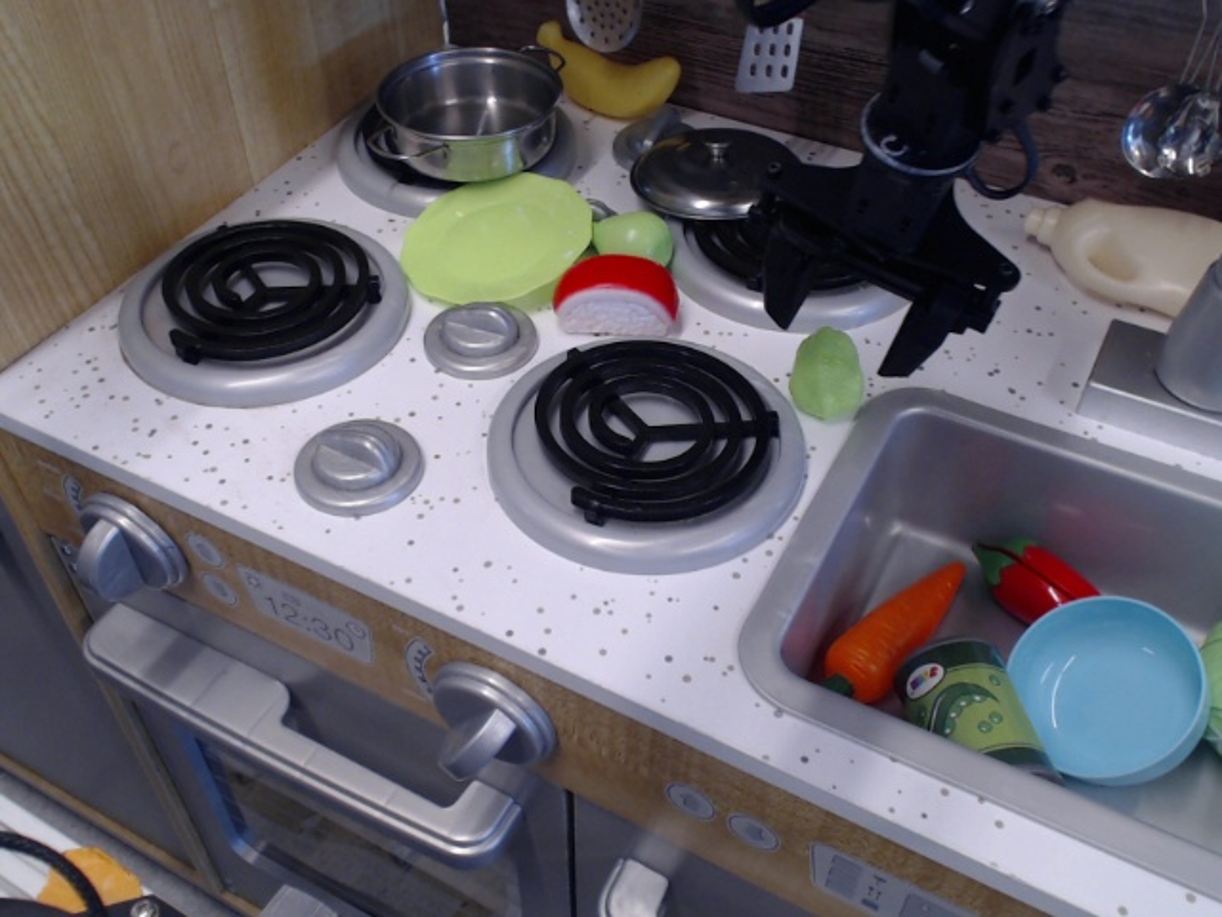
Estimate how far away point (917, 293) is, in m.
0.438
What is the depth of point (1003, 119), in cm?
36.4
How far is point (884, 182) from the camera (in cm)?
39.7
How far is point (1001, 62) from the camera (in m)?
0.334
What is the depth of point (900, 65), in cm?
36.5
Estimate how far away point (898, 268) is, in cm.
43.8
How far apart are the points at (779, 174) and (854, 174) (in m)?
0.029
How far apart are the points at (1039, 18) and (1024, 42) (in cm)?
0.8
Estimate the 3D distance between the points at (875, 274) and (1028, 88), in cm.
9.8
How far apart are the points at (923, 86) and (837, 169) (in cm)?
7.5
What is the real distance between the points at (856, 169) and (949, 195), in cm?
3.6
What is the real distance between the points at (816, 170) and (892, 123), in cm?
5.6
